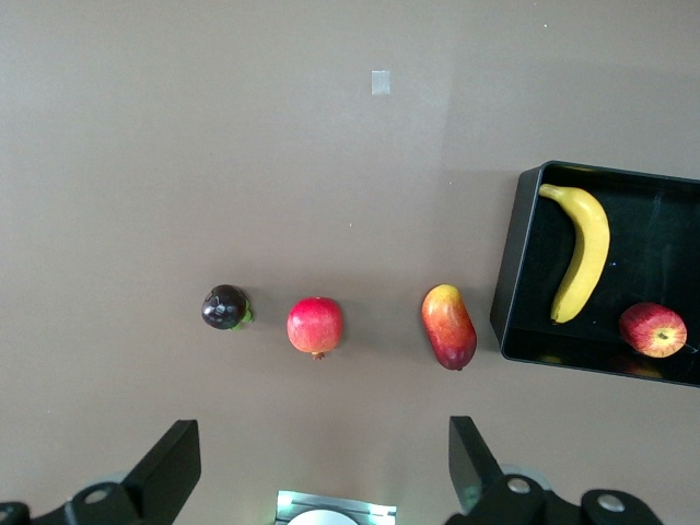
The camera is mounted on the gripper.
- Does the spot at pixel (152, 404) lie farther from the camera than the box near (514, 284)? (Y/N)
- Y
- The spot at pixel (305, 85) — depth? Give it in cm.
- 55.5 cm
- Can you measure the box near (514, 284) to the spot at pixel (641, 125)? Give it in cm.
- 27.4 cm
